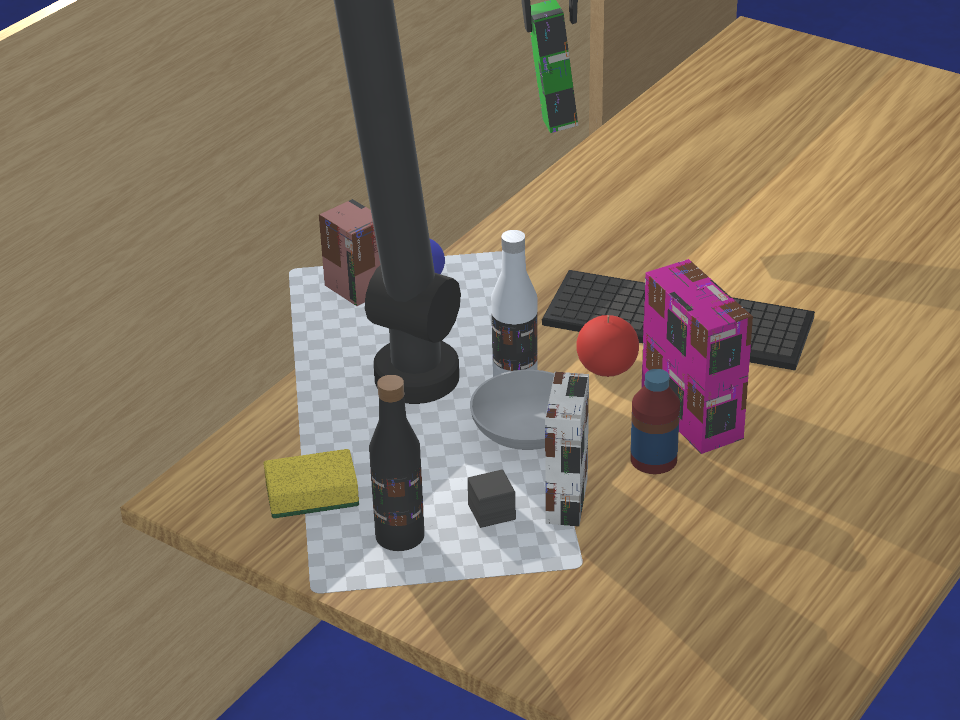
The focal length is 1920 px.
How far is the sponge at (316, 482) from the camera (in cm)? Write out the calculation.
True span ~ 10.9 cm
Endpoints: (267, 489), (355, 477)
Apparent span = sqrt((355 - 267)**2 + (489 - 477)**2) = 89 px
Distance = focal length * true span / apparent span = 1920 * 10.9 / 89 = 235.1 cm
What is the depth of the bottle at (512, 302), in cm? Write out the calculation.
True span ~ 5.8 cm
Endpoints: (491, 303), (536, 302)
Apparent span = sqrt((536 - 491)**2 + (303 - 302)**2) = 45 px
Distance = focal length * true span / apparent span = 1920 * 5.8 / 45 = 247.5 cm
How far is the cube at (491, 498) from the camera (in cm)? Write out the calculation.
True span ~ 6.3 cm
Endpoints: (485, 473), (497, 523)
Apparent span = sqrt((497 - 485)**2 + (523 - 473)**2) = 51 px
Distance = focal length * true span / apparent span = 1920 * 6.3 / 51 = 237.2 cm
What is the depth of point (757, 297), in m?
2.726
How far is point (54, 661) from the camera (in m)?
2.915
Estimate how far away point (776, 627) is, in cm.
218.9
